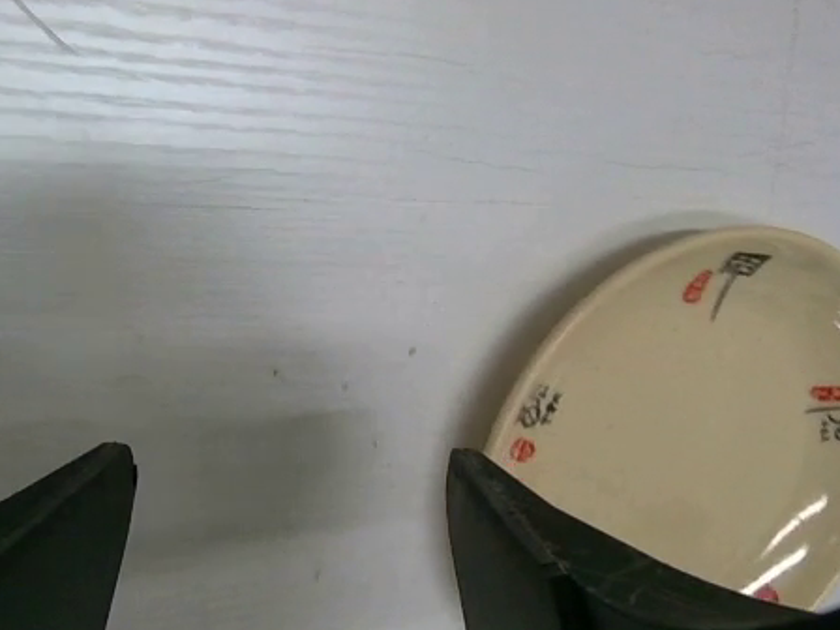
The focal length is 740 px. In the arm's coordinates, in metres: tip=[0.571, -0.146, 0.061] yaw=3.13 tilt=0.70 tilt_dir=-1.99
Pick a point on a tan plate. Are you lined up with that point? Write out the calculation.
Tan plate: at (711, 411)
Going straight down, the gripper lands at: (245, 413)
Offset right in the picture: about 0.147 m
Offset up in the picture: about -0.012 m
Picture right, in the arm's axes = (cos(yaw), sin(yaw)) = (cos(3.13), sin(3.13)) = (-1.000, 0.012)
Picture up, in the arm's axes = (-sin(yaw), cos(yaw)) = (-0.012, -1.000)
Move = offset right * picture right + offset up * picture up = 0.147 * (-1.000, 0.012) + (-0.012) * (-0.012, -1.000) = (-0.147, 0.014) m
Goal = tip + move = (0.571, -0.146) + (-0.147, 0.014) = (0.424, -0.132) m
Length of the move = sqrt((-0.147)^2 + 0.014^2) = 0.148 m
Lined up (within 0.02 m)? 0.148 >= 0.02, so no
